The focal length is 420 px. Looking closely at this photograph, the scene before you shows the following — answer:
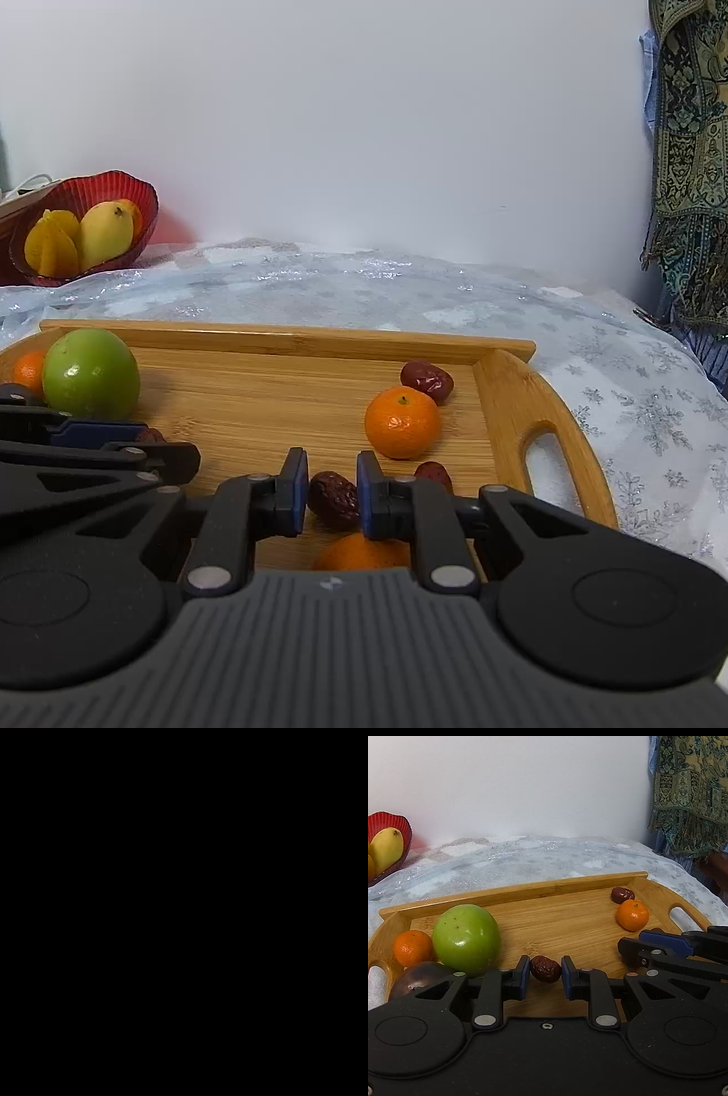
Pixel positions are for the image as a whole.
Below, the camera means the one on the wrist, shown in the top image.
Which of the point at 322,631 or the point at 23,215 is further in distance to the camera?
the point at 23,215

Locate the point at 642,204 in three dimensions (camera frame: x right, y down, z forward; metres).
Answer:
(0.428, -0.237, 0.495)

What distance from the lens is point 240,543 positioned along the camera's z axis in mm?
66

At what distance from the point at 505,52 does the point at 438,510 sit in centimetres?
57.4

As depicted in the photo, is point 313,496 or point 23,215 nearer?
point 313,496

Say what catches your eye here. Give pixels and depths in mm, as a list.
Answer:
- orange [364, 552]: 120 mm
- pale blue cloth [395, 286]: 412 mm

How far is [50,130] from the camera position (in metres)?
0.48

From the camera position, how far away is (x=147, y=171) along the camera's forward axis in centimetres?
53.5

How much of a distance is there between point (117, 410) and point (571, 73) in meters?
0.63

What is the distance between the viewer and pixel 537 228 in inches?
21.38

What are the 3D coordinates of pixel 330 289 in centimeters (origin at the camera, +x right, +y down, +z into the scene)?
(-3.2, -7.2, 39.8)

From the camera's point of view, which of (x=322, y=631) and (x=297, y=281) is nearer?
(x=322, y=631)

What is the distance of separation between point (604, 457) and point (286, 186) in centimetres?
51.4

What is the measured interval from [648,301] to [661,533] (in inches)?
21.54

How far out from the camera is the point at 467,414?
233 millimetres

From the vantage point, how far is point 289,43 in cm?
42.7

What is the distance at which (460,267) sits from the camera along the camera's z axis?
475 mm

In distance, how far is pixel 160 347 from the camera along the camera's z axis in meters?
0.27
